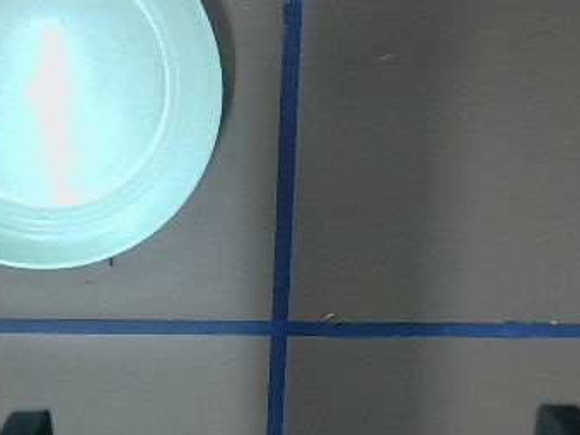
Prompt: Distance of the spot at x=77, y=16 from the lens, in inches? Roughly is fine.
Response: Approximately 16 in.

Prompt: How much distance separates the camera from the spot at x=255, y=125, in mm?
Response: Approximately 443 mm.

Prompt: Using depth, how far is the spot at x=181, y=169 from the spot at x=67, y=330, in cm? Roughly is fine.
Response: Approximately 13 cm.

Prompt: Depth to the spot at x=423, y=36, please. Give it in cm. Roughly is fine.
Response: Approximately 43 cm.

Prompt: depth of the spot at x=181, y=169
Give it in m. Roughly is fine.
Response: Approximately 0.43 m.

